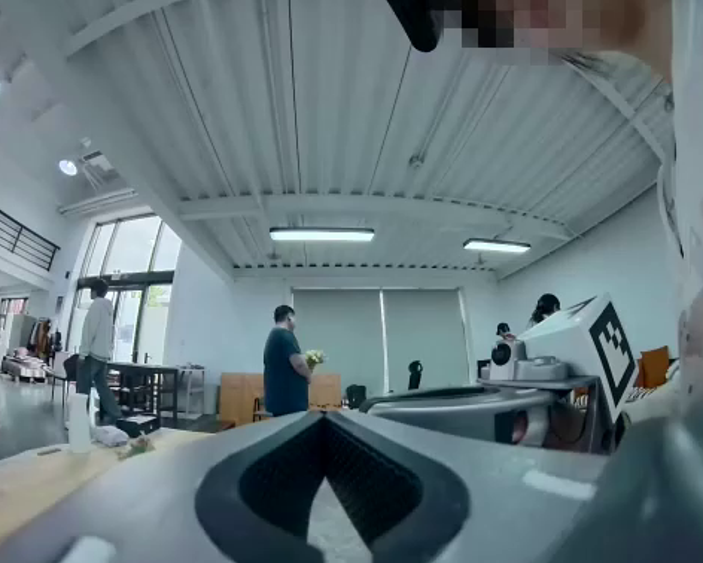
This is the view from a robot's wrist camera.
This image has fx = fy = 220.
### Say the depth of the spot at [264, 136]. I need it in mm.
approx. 1619 millimeters

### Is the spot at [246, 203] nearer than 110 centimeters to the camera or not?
no

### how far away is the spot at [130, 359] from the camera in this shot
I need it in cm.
approx. 316.9 centimeters

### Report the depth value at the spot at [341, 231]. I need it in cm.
approx. 247.4 centimeters

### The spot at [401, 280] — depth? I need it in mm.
approx. 4525 millimeters

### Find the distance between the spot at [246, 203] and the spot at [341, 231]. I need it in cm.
approx. 108.7 centimeters

